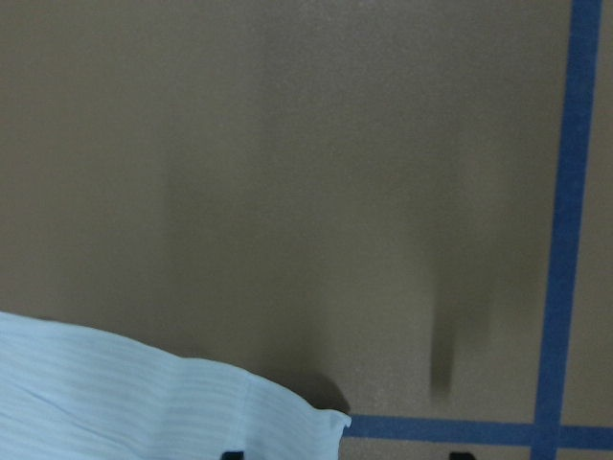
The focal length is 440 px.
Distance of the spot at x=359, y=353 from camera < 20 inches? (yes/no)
yes
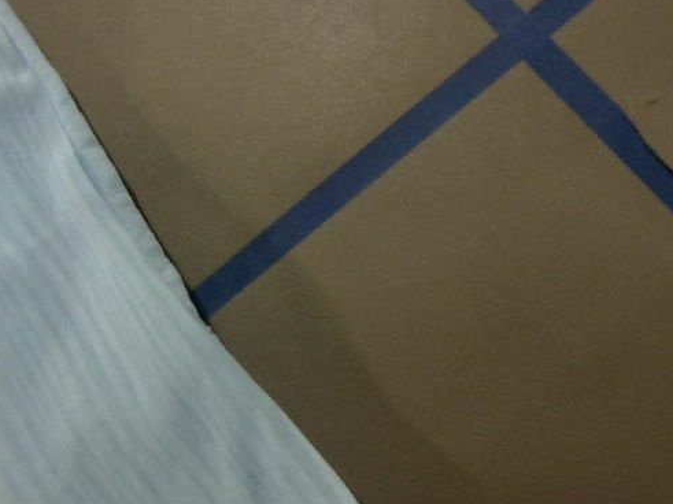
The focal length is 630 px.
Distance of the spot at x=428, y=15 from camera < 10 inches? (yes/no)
yes
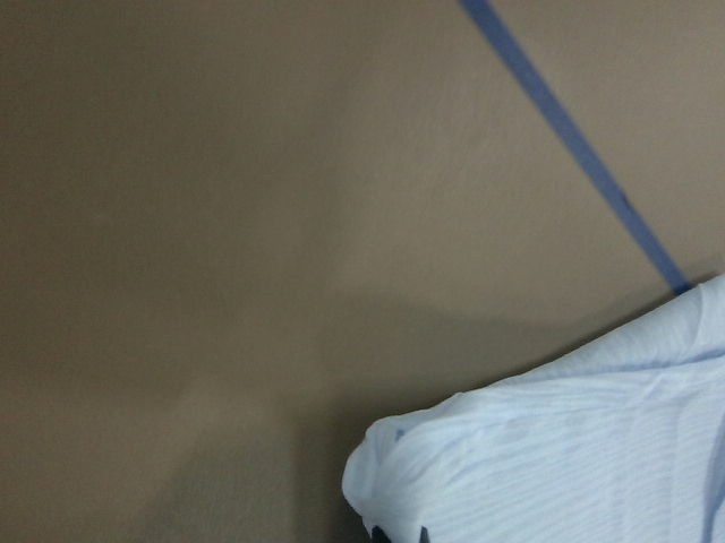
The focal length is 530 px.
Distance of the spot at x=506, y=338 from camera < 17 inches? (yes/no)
yes
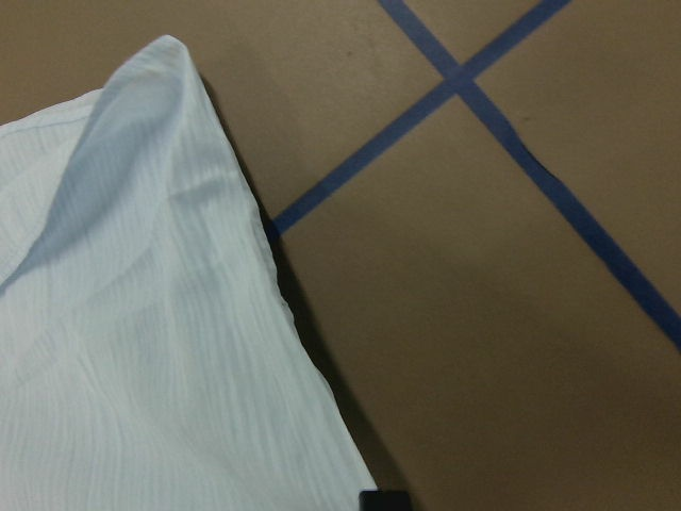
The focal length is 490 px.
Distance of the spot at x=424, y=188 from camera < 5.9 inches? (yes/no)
no
